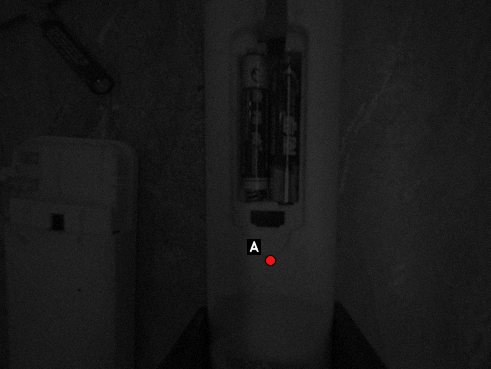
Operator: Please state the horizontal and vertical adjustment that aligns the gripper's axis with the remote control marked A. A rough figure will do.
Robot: right 0 centimeters, up 3 centimeters
